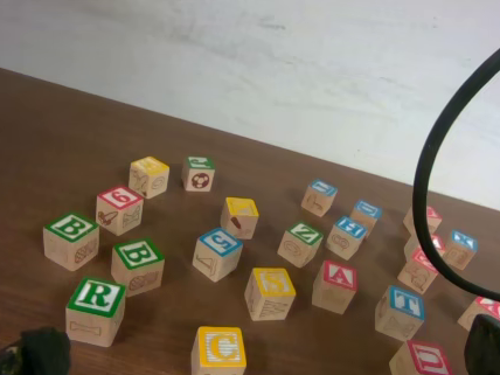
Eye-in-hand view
Along the approach direction, how far is the yellow-faced cube near (x=270, y=290) past the fingertips?
approximately 17.0 cm

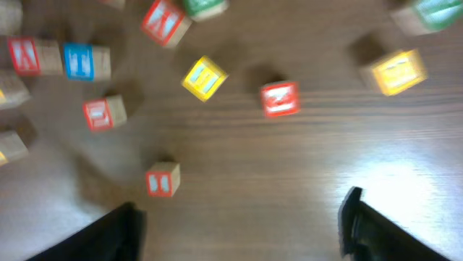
Along the approach direction, how far is the yellow-faced cube near (x=206, y=76) past the fingertips?
approximately 16.0 cm

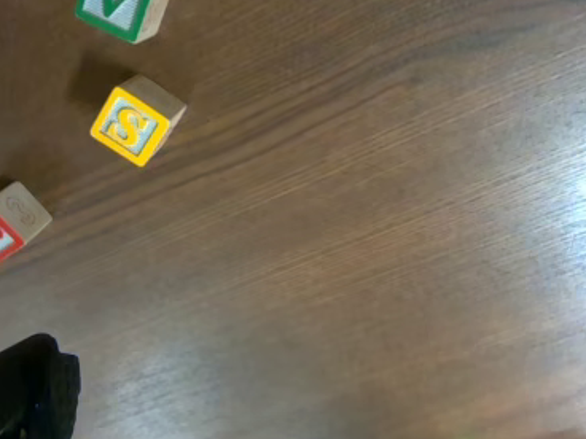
Along the approach direction, how far is the yellow-faced cube near (x=142, y=110) past the fingertips?
approximately 16.6 cm

